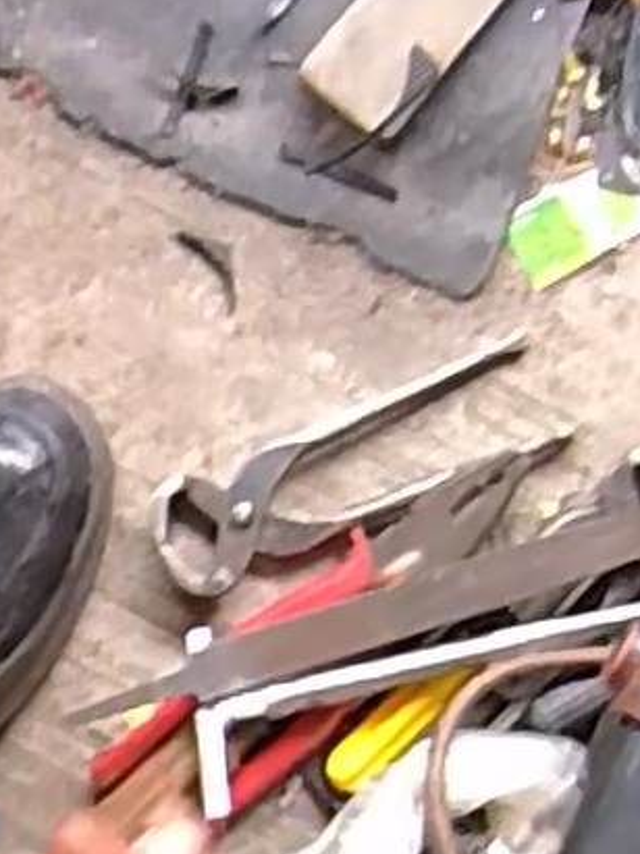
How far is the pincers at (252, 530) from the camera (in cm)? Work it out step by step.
Endpoints: (151, 509), (526, 350)
True span ≈ 15.3 cm
Span in the image = √((526 − 151)² + (509 − 350)²) = 407 px
Focal length ≈ 1450 px
Distance = focal length × true span / span in the image = 1450 × 15.3 / 407 = 54.5 cm
